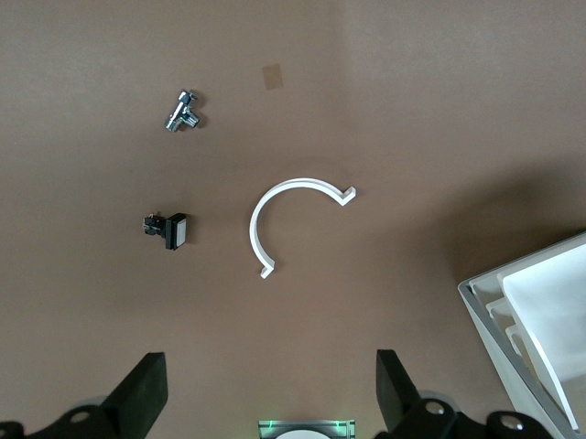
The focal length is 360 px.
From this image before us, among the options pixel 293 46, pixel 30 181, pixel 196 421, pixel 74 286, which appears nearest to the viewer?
pixel 293 46

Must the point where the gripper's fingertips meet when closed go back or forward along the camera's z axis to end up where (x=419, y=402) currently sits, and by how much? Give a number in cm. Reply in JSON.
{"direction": "back", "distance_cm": 5.6}

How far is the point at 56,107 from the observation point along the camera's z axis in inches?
19.73

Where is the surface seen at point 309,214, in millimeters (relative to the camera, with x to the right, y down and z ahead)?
(20, -14, 543)

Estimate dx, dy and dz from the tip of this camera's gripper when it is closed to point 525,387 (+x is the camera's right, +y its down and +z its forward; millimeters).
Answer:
(270, 124, 234)

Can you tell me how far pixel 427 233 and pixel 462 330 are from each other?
200 millimetres

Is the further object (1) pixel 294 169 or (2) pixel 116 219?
(2) pixel 116 219

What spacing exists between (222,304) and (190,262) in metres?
0.090

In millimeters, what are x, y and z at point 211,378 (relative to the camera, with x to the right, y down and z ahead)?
(-161, 294, 671)

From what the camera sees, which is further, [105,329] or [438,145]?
[105,329]

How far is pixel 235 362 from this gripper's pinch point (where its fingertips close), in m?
0.538

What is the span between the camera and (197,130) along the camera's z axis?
19.88 inches

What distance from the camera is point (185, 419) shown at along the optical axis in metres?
0.714

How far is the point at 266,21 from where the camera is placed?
451mm

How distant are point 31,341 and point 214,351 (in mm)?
346

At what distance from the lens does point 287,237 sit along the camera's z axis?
558 millimetres

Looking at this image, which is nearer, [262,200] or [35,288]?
[262,200]

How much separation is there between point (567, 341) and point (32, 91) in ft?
2.523

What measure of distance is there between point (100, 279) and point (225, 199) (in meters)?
0.270

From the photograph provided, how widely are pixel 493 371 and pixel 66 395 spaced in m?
0.822

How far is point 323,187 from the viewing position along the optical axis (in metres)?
0.512

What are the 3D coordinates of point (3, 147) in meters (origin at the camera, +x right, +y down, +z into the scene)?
(-0.437, -0.113, 0.526)

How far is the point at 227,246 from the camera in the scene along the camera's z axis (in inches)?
22.41

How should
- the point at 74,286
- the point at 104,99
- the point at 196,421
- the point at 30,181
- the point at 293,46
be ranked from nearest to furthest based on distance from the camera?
the point at 293,46 < the point at 104,99 < the point at 30,181 < the point at 74,286 < the point at 196,421

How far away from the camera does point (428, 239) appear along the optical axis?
550mm

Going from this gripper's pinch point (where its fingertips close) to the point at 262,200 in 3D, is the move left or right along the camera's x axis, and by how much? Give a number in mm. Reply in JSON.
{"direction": "left", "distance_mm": 39}

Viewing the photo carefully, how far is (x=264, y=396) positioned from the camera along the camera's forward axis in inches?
26.83
